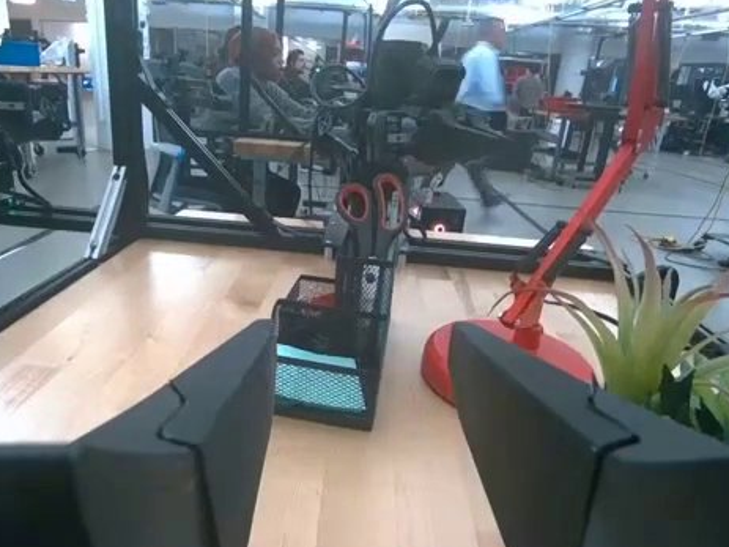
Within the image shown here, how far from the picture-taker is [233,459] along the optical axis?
0.244ft

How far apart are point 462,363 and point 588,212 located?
1.397 ft

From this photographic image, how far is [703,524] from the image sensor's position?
51mm

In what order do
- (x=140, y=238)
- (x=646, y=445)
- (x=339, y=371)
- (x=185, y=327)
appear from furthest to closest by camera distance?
(x=140, y=238) > (x=185, y=327) > (x=339, y=371) > (x=646, y=445)

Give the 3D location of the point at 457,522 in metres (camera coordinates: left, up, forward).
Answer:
(-0.056, -0.152, 0.318)

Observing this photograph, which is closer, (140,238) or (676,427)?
(676,427)

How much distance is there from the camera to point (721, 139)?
424.3cm

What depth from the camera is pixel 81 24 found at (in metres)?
3.968

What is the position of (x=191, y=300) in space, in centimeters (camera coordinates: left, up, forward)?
(19.8, -3.1, 57.0)

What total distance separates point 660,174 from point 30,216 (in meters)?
4.905

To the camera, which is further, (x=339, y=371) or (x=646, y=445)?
(x=339, y=371)

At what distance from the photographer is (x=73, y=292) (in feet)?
1.827

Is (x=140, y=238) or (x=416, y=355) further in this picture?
(x=140, y=238)

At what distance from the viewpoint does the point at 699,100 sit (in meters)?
4.291

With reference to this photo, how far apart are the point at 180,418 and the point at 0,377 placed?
0.434m

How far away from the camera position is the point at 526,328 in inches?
18.35

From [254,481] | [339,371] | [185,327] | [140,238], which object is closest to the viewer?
[254,481]

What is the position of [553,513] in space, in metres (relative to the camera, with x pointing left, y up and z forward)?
(-0.026, -0.034, 0.074)

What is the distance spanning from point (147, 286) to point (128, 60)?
0.328m

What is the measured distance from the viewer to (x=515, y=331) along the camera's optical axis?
47.5cm

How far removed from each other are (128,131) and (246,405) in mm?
750

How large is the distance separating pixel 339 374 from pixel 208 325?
16.2 cm

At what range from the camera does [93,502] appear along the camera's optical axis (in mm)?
34
